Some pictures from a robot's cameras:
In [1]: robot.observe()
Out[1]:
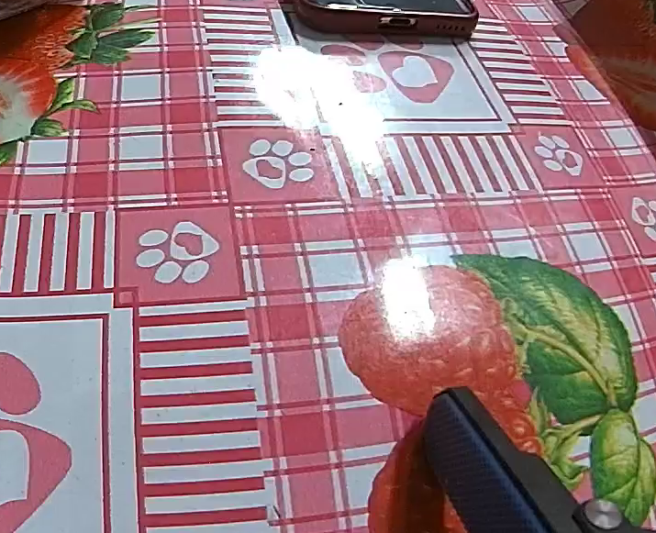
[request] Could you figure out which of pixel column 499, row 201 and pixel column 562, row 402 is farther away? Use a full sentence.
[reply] Comparing how far pixel column 499, row 201 and pixel column 562, row 402 are from the camera, the farther is pixel column 499, row 201.
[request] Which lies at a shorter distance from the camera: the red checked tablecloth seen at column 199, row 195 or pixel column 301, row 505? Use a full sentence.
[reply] Checking the red checked tablecloth seen at column 199, row 195 against pixel column 301, row 505, the one with less depth is pixel column 301, row 505.
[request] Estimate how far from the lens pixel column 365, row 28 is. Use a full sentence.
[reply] The depth of pixel column 365, row 28 is 20 centimeters.
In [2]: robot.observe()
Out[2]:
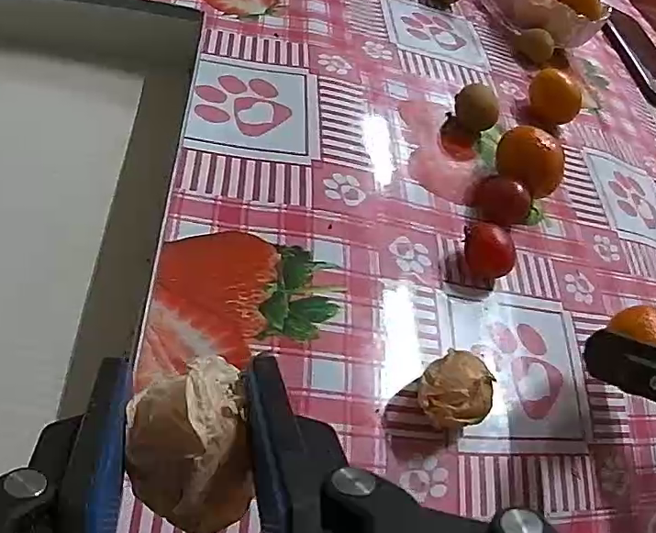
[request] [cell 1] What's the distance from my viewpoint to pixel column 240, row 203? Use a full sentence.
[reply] From the look of it, pixel column 240, row 203 is 14 centimeters from the camera.
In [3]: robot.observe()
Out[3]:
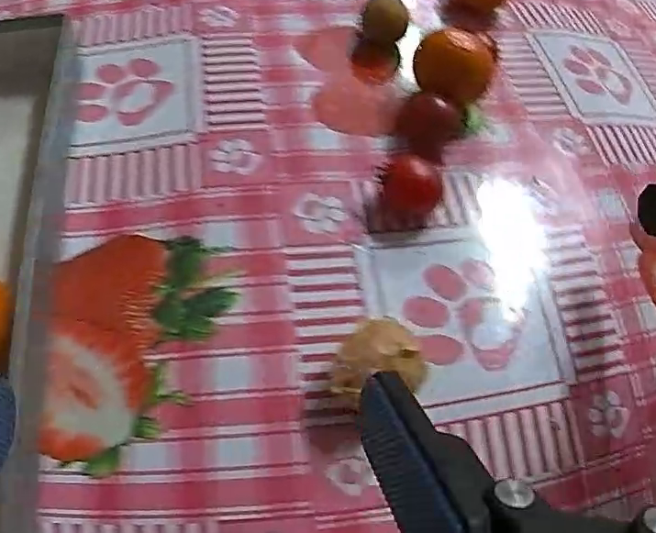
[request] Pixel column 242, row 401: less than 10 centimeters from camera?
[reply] no
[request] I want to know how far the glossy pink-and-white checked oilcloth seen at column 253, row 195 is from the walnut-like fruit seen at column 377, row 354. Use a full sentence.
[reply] Going straight from the glossy pink-and-white checked oilcloth seen at column 253, row 195 to the walnut-like fruit seen at column 377, row 354 covers 8 centimeters.
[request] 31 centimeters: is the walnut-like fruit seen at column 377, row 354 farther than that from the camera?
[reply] no
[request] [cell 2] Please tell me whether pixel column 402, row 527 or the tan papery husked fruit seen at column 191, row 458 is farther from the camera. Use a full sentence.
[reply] Comparing the tan papery husked fruit seen at column 191, row 458 and pixel column 402, row 527, the more distant object is the tan papery husked fruit seen at column 191, row 458.
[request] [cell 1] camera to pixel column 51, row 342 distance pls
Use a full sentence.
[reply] Along the camera's viewing axis, pixel column 51, row 342 is 11 centimeters out.
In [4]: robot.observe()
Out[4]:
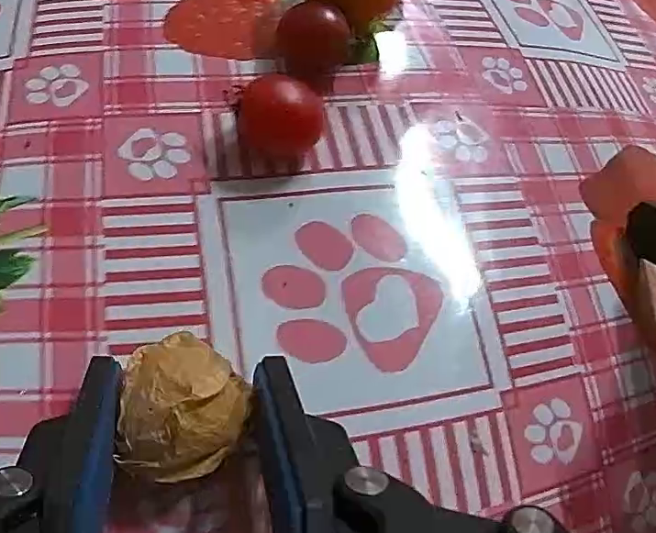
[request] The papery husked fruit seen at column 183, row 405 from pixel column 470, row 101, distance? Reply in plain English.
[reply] Straight-line distance, the papery husked fruit seen at column 183, row 405 to pixel column 470, row 101: 14 centimeters.
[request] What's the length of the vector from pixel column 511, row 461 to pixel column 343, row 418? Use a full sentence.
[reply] The direct distance between pixel column 511, row 461 and pixel column 343, row 418 works out to 5 centimeters.
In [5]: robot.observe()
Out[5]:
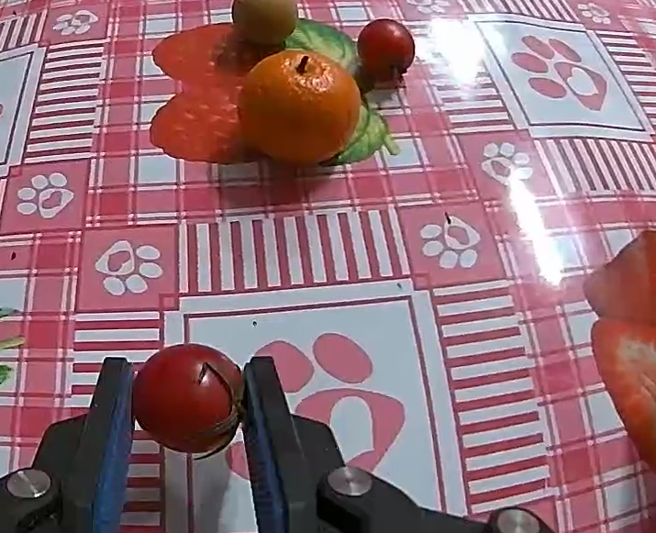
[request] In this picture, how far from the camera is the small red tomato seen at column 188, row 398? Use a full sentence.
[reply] Seen from the camera, the small red tomato seen at column 188, row 398 lies at a depth of 10 centimeters.
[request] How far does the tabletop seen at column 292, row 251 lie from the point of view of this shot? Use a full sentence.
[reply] The depth at the tabletop seen at column 292, row 251 is 17 centimeters.
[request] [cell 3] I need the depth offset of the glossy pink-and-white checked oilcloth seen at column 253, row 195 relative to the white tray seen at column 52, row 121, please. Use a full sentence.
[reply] From the viewpoint, the glossy pink-and-white checked oilcloth seen at column 253, row 195 is farther than the white tray seen at column 52, row 121 by approximately 3 centimeters.
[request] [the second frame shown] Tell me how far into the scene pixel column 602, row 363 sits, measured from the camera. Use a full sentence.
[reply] Pixel column 602, row 363 lies at roughly 20 centimeters from the camera.
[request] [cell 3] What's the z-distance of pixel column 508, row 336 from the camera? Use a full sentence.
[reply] The image puts pixel column 508, row 336 at a depth of 20 centimeters.
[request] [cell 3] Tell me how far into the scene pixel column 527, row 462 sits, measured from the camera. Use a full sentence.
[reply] The distance between the lens and pixel column 527, row 462 is 18 centimeters.
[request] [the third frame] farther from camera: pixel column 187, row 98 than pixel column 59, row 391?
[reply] yes
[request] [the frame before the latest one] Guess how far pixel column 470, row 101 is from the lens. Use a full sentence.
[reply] The camera is separated from pixel column 470, row 101 by 19 centimeters.
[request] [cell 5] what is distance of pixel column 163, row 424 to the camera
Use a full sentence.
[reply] Seen from the camera, pixel column 163, row 424 lies at a depth of 10 centimeters.
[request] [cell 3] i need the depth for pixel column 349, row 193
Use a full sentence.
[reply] The estimated depth of pixel column 349, row 193 from the camera is 22 centimeters.
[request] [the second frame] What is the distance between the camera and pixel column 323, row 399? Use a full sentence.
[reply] Pixel column 323, row 399 sits 19 centimeters from the camera.
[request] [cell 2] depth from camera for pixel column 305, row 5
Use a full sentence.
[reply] Pixel column 305, row 5 is at a depth of 33 centimeters.
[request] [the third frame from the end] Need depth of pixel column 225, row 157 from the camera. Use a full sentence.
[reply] The depth at pixel column 225, row 157 is 22 centimeters.
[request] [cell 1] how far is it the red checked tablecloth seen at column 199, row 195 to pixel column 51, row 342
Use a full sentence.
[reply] The Euclidean distance from the red checked tablecloth seen at column 199, row 195 to pixel column 51, row 342 measures 5 centimeters.
